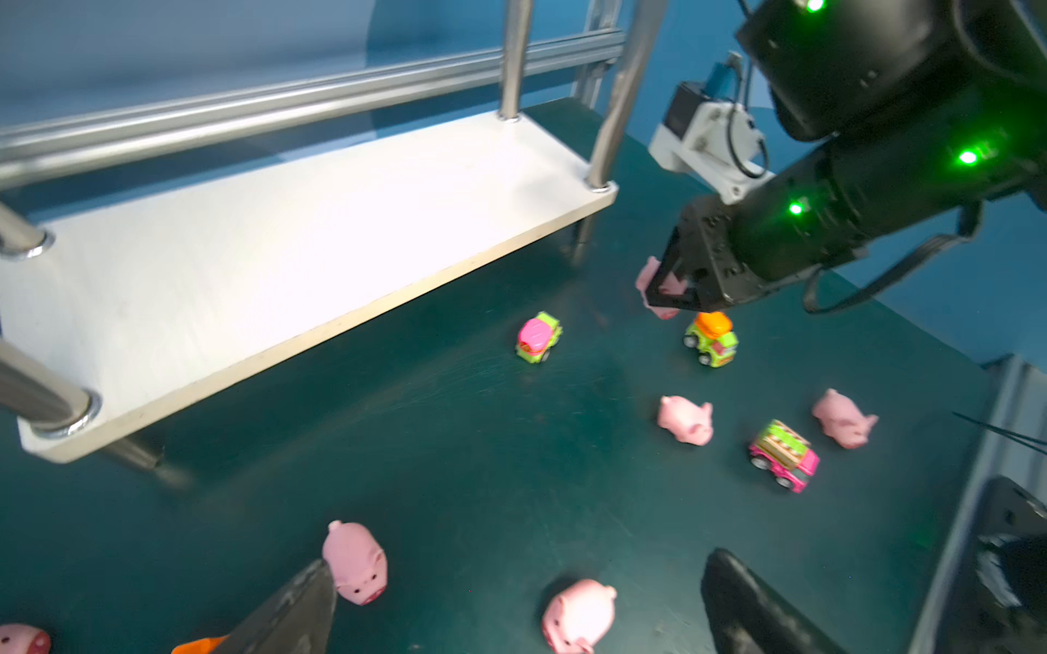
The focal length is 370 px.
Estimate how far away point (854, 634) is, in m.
0.267
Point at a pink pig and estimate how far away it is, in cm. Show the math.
Pixel: (845, 425)
Edge pixels: (832, 437), (854, 403)
Apparent size = √((854 − 832)² + (437 − 403)²) = 40 px
Physical size ≈ 3.7 cm
Depth = focal length × physical size ÷ apparent size = 370 × 3.7 ÷ 40 = 34.2 cm
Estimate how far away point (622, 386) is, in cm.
35.3
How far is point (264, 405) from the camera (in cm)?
29.4
